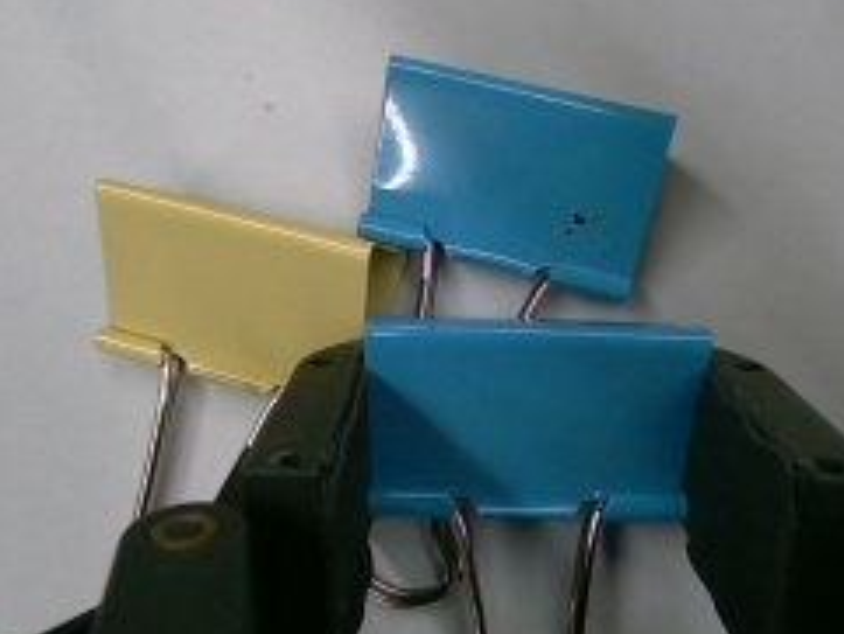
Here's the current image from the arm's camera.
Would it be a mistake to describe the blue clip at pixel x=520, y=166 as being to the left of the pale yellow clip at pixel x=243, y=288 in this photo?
Yes.

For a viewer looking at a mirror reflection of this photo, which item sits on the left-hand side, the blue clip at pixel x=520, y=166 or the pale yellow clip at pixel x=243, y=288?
The blue clip.

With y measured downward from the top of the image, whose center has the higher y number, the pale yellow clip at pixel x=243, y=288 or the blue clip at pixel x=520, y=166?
The pale yellow clip.

